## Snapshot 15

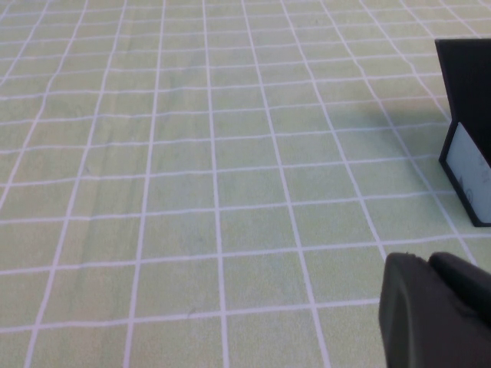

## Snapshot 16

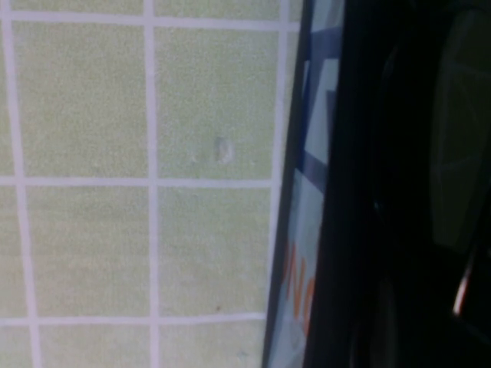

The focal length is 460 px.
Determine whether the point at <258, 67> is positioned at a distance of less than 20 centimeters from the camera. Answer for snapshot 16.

Yes

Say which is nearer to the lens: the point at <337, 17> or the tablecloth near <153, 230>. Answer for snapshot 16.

The point at <337, 17>

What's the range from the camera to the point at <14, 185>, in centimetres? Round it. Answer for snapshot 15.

34 centimeters

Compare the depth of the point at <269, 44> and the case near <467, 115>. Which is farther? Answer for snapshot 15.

The point at <269, 44>

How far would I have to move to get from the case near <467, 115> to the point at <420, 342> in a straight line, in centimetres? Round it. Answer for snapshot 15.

27 centimeters

